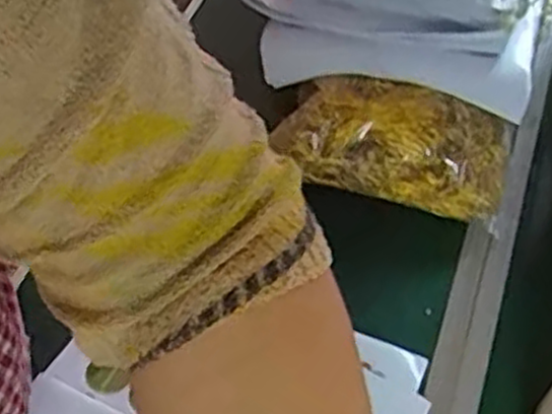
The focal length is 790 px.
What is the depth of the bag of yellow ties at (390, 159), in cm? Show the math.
Endpoints: (271, 131), (502, 192)
Physical span ≈ 19.4 cm
Apparent span = √((502 - 271)² + (192 - 131)²) = 239 px
Distance = focal length × physical span / apparent span = 790 × 19.4 / 239 = 64.1 cm
